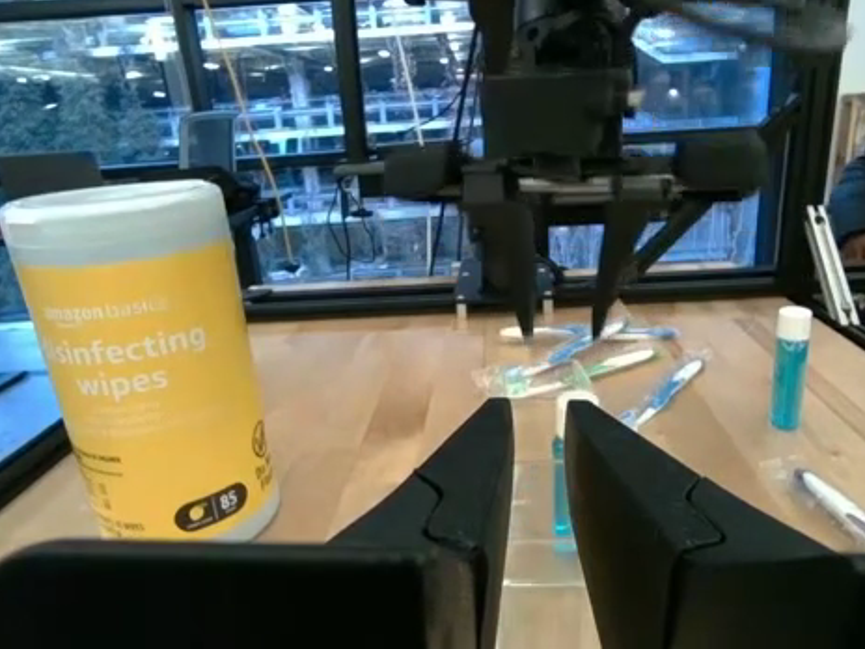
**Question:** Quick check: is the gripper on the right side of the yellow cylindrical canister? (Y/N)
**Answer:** Y.

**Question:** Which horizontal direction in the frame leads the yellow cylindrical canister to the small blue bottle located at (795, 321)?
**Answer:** Right.

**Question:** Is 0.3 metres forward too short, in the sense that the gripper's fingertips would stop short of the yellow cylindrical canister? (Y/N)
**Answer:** N.

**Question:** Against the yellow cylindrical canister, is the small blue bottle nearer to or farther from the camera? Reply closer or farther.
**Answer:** Farther.

